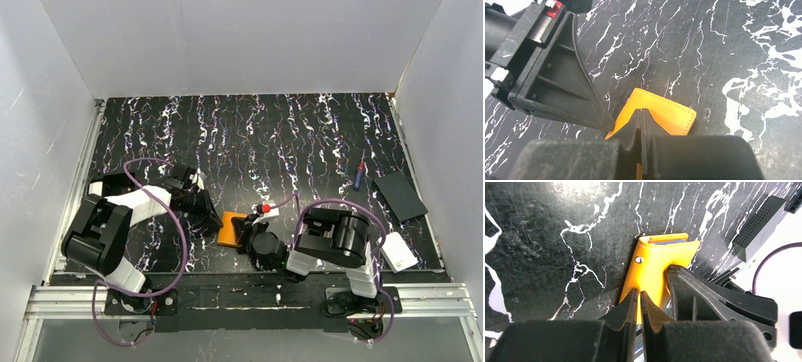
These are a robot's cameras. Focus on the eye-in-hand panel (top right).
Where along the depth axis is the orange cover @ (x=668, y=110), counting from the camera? approximately 145 millimeters
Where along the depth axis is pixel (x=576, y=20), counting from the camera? approximately 157 millimeters
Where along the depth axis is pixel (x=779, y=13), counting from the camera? approximately 156 millimeters
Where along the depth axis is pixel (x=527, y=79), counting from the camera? approximately 121 millimeters
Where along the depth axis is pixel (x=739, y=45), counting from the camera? approximately 160 millimeters
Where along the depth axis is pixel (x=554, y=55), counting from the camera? approximately 144 millimeters
